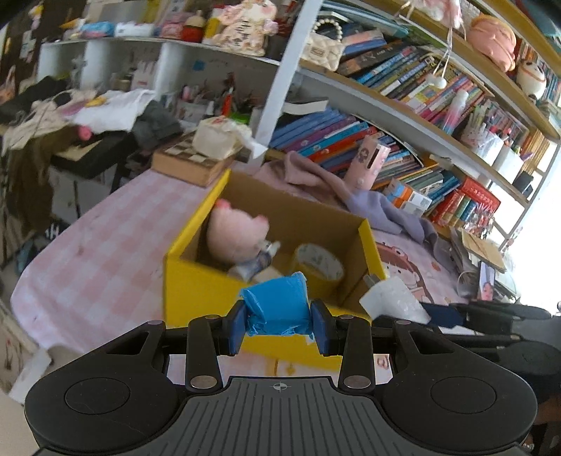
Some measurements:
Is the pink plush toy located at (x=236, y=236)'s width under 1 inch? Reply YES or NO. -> NO
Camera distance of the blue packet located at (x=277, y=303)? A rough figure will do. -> 5 inches.
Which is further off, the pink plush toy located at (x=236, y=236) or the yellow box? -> The farther one is the pink plush toy.
